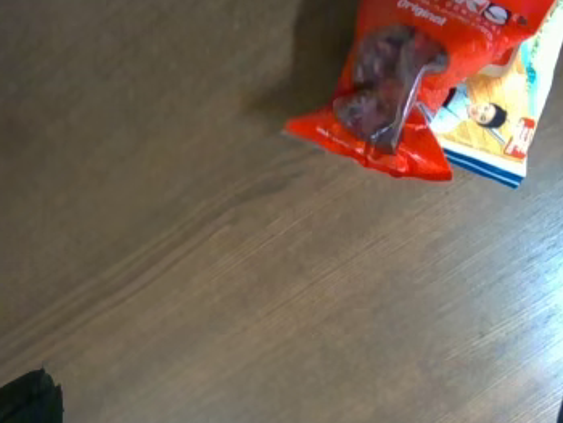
The approach-axis offset between the TCP and the orange pack @ <449, 8> is 25.5 centimetres.
In the wrist camera view, aligning the jaws with the orange pack @ <449, 8> takes a move of 8.1 centimetres right and 5.3 centimetres up.
